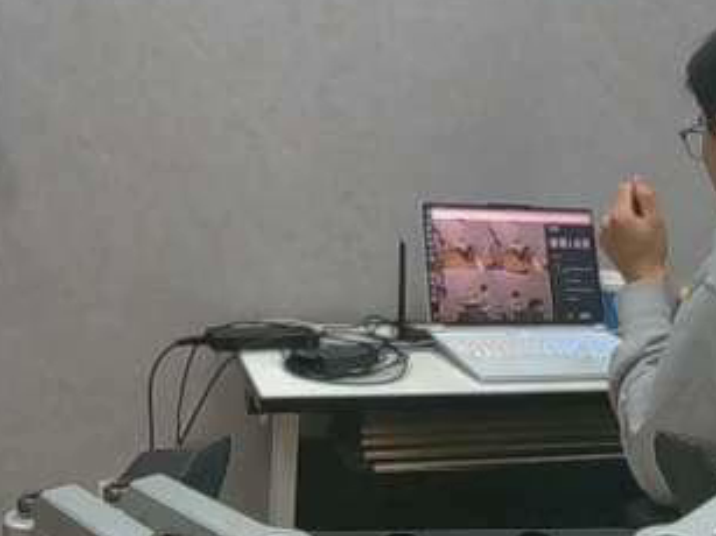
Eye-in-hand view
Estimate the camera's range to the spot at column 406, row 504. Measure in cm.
141.2cm
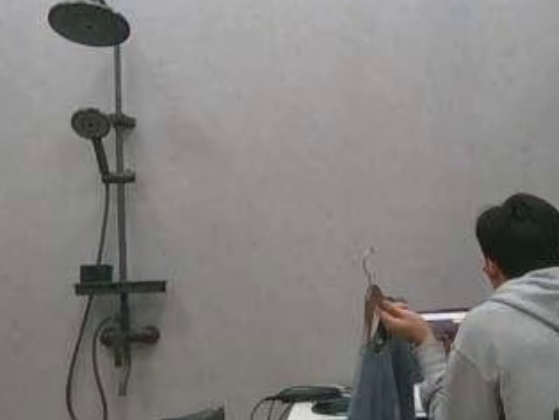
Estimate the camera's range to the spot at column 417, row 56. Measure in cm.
203.8cm
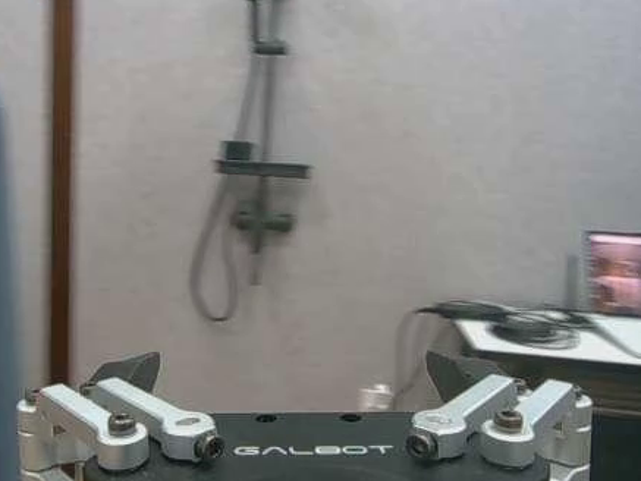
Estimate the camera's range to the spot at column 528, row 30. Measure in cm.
151.1cm
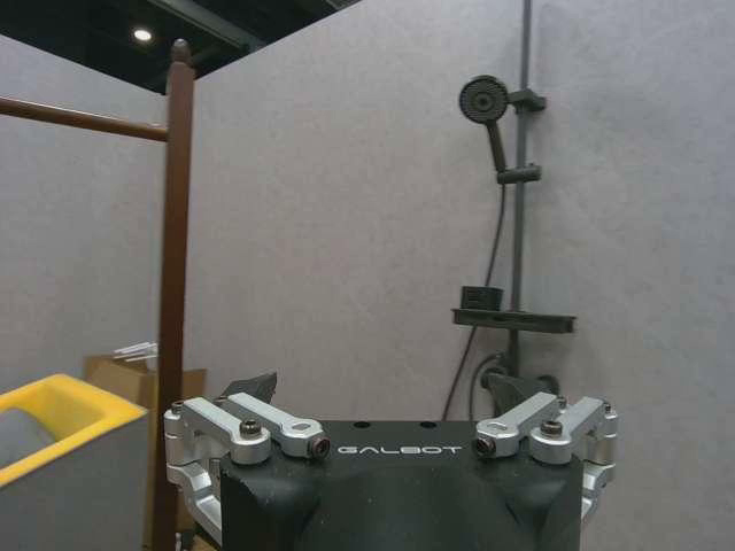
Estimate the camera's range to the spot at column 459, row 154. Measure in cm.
109.5cm
